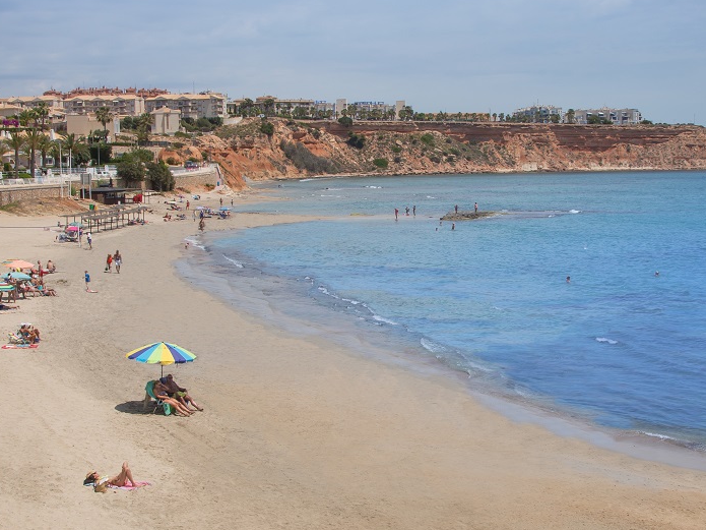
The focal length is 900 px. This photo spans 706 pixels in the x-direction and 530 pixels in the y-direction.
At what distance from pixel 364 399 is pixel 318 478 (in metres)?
5.74

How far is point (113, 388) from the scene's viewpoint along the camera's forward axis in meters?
20.6

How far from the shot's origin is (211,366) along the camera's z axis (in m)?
23.4

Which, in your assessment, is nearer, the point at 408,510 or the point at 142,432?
the point at 408,510

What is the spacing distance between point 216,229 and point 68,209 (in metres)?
12.4

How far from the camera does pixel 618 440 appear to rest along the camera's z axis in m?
18.0

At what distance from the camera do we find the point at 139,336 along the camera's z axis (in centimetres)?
2715

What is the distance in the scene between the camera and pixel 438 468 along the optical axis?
15904 millimetres

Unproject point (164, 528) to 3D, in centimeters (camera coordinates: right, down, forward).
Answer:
(-259, 362, 1237)

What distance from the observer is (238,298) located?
118 feet

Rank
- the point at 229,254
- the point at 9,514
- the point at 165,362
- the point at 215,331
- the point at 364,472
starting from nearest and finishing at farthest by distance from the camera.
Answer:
the point at 9,514, the point at 364,472, the point at 165,362, the point at 215,331, the point at 229,254

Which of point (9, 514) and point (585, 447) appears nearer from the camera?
point (9, 514)

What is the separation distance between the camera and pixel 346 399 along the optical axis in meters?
20.7

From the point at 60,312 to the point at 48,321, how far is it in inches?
75.5

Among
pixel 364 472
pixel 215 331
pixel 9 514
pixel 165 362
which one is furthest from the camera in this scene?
pixel 215 331

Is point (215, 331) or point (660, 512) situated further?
point (215, 331)

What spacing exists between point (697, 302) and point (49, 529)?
31340 millimetres

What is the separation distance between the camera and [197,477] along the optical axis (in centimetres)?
1478

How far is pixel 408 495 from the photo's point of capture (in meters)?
14.4

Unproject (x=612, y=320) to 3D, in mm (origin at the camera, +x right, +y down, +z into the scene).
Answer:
(9417, 2054, 32774)

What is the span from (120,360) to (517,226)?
55.6 m

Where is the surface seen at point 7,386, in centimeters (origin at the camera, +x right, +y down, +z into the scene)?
(-757, 266, 1981)

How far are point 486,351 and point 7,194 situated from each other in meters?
51.9
